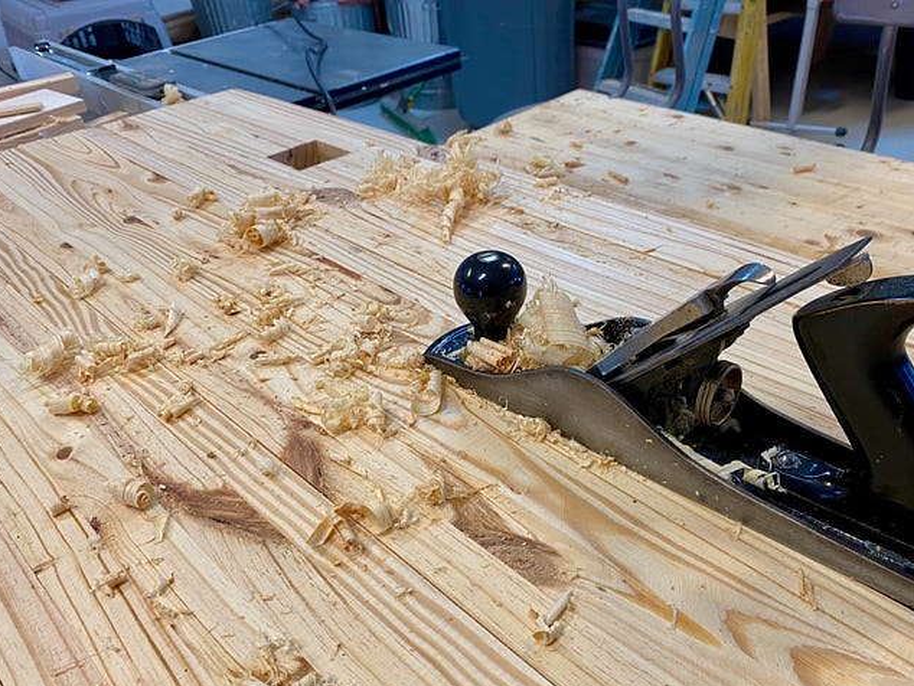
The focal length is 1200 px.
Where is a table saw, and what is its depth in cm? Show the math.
Location: (253, 67)
Edges: (19, 71), (456, 58)
Apparent size = √((456 - 19)² + (71 - 58)²) = 437 px
Actual size ≈ 95.0 cm
Distance = focal length · actual size / apparent size = 1200 · 95.0 / 437 = 260.9 cm
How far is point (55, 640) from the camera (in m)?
1.15
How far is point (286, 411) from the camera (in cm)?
137.4
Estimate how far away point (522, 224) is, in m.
1.70
